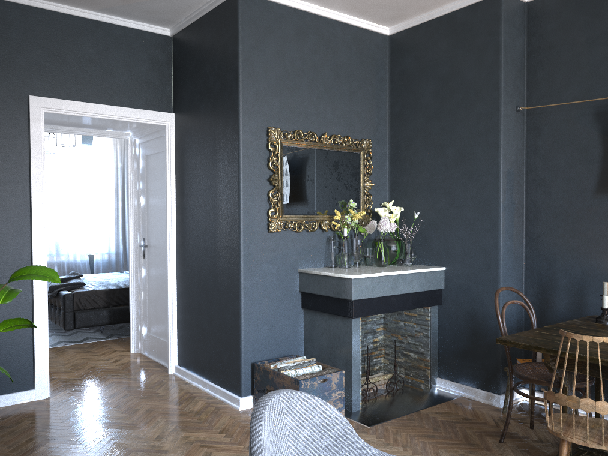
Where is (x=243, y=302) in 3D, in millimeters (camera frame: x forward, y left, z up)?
(3793, 429, -534)

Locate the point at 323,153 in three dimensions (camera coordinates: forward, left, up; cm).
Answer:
(420, -15, 58)

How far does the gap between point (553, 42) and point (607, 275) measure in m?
1.67

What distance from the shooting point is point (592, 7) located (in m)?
3.59

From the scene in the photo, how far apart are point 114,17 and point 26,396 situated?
120 inches

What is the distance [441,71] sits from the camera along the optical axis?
166 inches

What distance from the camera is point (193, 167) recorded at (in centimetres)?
435

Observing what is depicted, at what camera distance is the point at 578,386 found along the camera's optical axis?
2898 millimetres

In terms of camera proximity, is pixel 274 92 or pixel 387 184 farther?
pixel 387 184

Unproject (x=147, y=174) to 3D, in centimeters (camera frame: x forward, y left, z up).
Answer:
(522, 153, 52)

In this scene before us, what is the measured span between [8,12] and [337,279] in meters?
3.07

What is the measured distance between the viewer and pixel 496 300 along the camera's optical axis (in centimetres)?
322

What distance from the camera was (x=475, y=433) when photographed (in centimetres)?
333

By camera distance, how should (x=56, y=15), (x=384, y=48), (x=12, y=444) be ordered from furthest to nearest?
(x=384, y=48), (x=56, y=15), (x=12, y=444)

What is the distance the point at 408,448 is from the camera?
10.2ft

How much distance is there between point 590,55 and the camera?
11.8 ft

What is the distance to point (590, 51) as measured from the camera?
3.60 metres

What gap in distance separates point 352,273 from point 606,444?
1860 millimetres

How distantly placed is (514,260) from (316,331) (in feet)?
5.08

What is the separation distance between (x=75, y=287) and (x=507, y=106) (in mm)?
4916

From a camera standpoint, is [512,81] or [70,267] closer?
[512,81]

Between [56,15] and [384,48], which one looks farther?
[384,48]

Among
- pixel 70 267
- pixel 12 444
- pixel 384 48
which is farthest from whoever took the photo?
pixel 70 267
